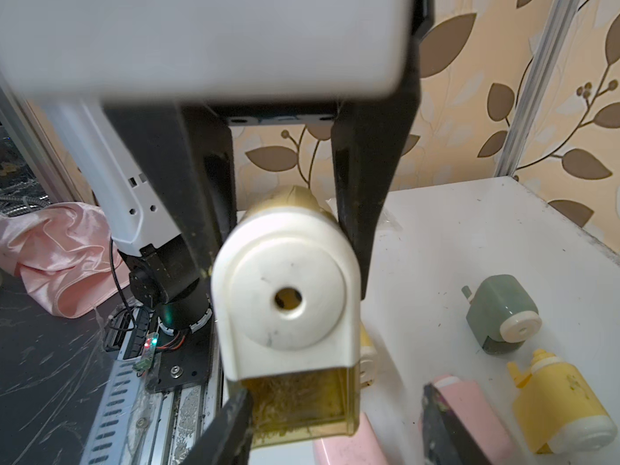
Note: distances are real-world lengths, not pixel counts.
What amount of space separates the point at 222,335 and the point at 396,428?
30.3cm

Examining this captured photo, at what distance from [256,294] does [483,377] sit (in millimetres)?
376

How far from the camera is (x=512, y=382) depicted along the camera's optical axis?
0.338 metres

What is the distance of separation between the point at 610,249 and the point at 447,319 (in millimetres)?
377

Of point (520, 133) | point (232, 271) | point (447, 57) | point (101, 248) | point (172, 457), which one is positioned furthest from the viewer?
point (520, 133)

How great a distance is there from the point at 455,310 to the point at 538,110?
52.4 centimetres

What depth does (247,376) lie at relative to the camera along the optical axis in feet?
0.330

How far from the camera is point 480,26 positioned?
57.4 cm

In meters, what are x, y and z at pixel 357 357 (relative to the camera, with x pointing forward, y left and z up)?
(0.101, -0.017, -0.041)

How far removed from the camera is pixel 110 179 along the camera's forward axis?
0.295 meters

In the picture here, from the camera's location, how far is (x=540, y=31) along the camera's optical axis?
59.0cm

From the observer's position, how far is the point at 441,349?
0.380 metres

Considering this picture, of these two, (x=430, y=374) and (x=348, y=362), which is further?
(x=430, y=374)

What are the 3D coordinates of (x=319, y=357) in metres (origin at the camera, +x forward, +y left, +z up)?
(0.100, -0.004, -0.040)

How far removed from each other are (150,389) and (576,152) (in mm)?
817

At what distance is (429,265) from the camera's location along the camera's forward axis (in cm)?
50.0

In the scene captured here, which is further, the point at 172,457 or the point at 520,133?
the point at 520,133

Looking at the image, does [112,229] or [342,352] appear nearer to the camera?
[342,352]

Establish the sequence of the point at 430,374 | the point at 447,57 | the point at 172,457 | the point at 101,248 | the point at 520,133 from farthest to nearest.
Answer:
1. the point at 520,133
2. the point at 447,57
3. the point at 101,248
4. the point at 430,374
5. the point at 172,457

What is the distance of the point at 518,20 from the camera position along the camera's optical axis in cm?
57.6

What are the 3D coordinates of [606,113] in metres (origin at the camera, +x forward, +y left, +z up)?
(0.498, -0.544, 0.204)

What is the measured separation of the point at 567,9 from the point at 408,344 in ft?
2.264

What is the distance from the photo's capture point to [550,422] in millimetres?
263
